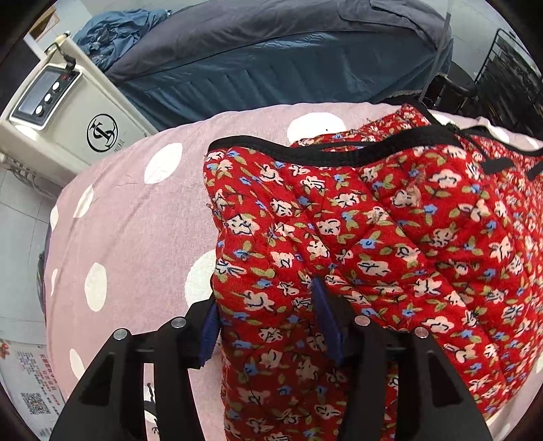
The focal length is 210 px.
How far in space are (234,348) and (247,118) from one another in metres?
0.26

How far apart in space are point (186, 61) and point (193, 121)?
0.41 m

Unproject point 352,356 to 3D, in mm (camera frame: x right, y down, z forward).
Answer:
(31, 48, 63)

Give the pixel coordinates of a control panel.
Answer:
(51, 101)

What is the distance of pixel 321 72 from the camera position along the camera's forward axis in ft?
1.93

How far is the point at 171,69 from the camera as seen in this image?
65.1 cm

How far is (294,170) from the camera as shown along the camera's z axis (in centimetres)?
16.3

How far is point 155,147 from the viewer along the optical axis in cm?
26.6

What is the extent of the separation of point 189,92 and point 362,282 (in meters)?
1.06

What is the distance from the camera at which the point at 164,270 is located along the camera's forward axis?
0.21 metres

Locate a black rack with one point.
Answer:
(509,68)

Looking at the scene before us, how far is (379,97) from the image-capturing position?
0.62 meters

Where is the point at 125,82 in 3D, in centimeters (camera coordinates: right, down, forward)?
(-77.5, -76.7, 69.6)

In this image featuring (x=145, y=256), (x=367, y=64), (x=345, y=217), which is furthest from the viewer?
(x=367, y=64)

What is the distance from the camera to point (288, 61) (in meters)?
0.57

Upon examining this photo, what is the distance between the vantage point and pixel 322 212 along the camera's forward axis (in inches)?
5.67

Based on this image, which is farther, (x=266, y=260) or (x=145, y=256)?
(x=145, y=256)

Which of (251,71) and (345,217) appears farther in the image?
(251,71)

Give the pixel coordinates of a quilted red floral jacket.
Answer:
(373,221)
